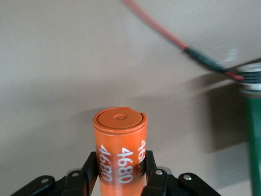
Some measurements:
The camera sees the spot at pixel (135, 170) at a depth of 13.3 centimeters.
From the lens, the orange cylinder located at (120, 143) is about 12.1 centimeters away.
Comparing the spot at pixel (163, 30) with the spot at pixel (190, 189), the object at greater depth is the spot at pixel (163, 30).
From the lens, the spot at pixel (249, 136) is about 16.2 centimeters away.
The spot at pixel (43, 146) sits 19.8 centimeters from the camera.
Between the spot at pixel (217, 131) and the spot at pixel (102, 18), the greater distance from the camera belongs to the spot at pixel (217, 131).
